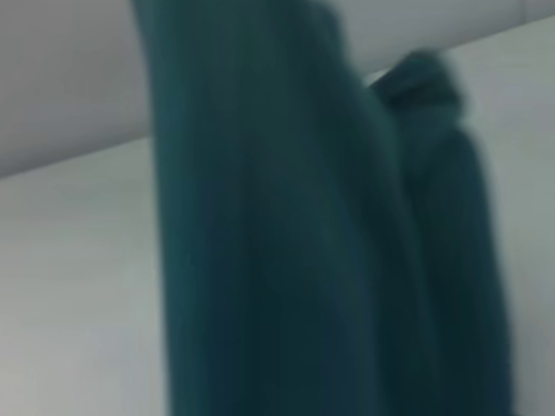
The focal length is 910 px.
(1) What depth would a depth sensor at the camera report for the point at (17, 15)? Roughly is fine. Reply in plain English.
Solution: 28 in from the camera.
(2) What depth would a depth sensor at the camera report for the point at (509, 152)? Roughly is fine. Reply in plain English.
Solution: 24 in from the camera.
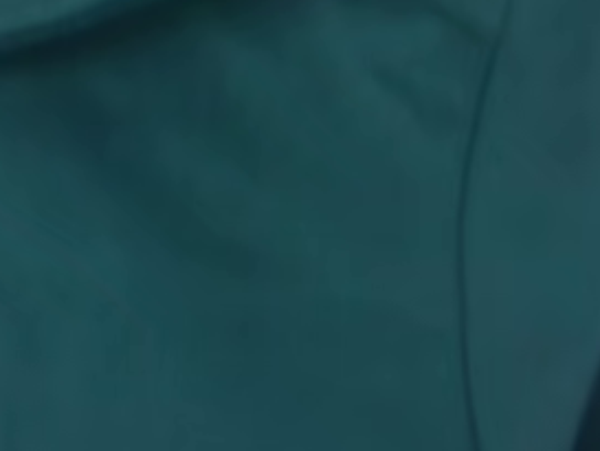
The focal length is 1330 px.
(3) What depth would a depth sensor at the camera report for the point at (71, 25)? Roughly is fine. Reply in plain English.
Solution: 10 in from the camera.
(4) What depth would a depth sensor at the camera report for the point at (449, 78)? Roughly is fine. Reply in plain English.
Solution: 10 in from the camera.
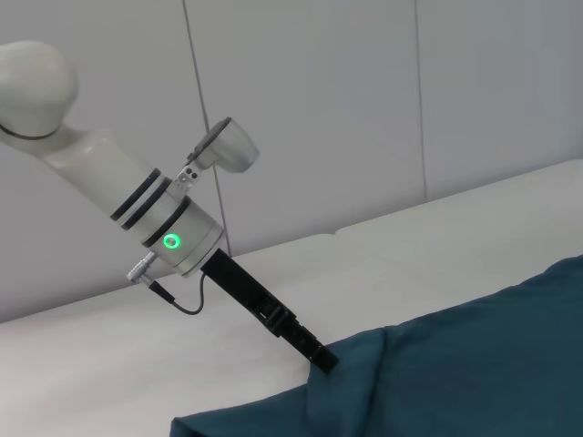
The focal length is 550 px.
(5) What depth would a depth sensor at the camera report for the point at (77, 173)? Roughly is fine. Reply in plain English.
Solution: 18 in from the camera.
(6) What depth would a depth sensor at the camera report for the point at (327, 126)? Roughly is fine. Reply in plain English.
Solution: 35 in from the camera.
